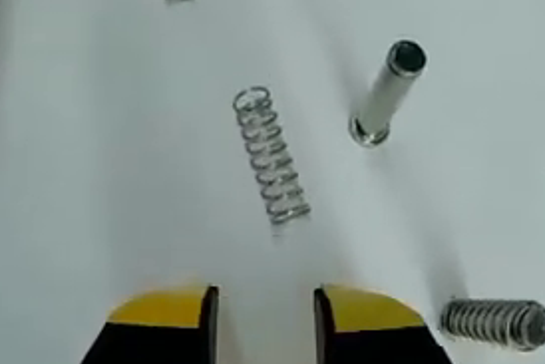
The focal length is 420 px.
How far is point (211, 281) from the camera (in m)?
0.146
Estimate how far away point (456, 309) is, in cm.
13.0
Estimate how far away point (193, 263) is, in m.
0.150
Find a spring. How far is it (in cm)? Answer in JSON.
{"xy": [253, 104], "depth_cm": 17.7}
